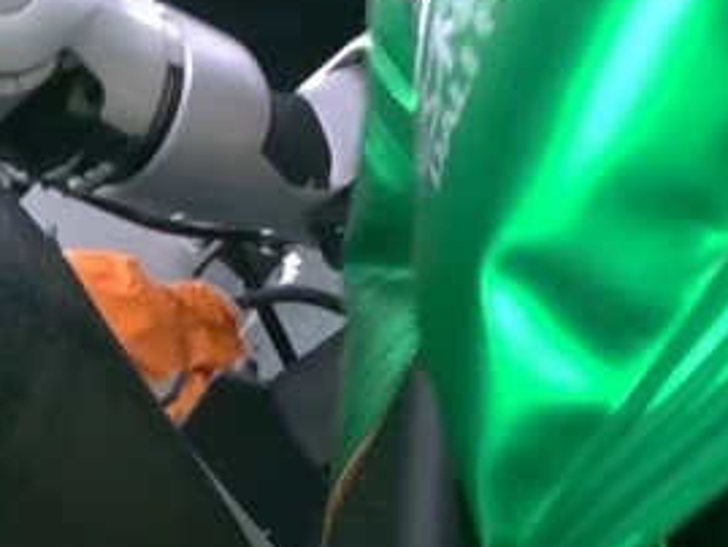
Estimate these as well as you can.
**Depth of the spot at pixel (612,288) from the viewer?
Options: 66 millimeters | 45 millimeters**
66 millimeters

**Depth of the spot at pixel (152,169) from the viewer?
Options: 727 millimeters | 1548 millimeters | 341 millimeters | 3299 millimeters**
341 millimeters

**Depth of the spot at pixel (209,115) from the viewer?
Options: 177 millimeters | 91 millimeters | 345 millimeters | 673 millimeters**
345 millimeters

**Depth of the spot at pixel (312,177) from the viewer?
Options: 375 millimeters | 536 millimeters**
375 millimeters

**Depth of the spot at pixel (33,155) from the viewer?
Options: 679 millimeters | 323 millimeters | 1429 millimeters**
323 millimeters

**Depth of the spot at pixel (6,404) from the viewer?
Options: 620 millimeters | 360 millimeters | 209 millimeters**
209 millimeters

